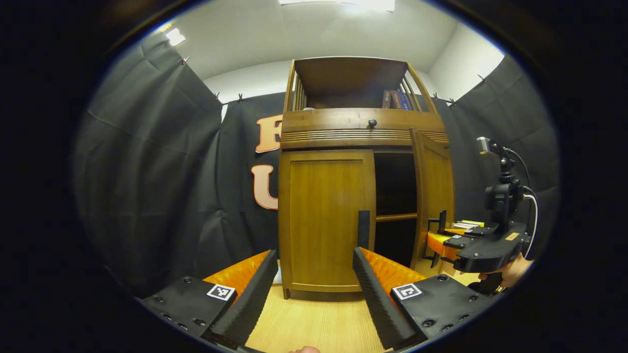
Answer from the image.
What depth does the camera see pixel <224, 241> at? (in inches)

About 36.1 inches

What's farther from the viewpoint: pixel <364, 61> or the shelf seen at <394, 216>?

Pixel <364, 61>

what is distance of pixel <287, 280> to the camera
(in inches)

About 17.5 inches

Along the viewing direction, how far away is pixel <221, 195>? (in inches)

About 39.9 inches

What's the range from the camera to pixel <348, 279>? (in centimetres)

About 42.1 centimetres

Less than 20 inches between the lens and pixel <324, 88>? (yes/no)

No

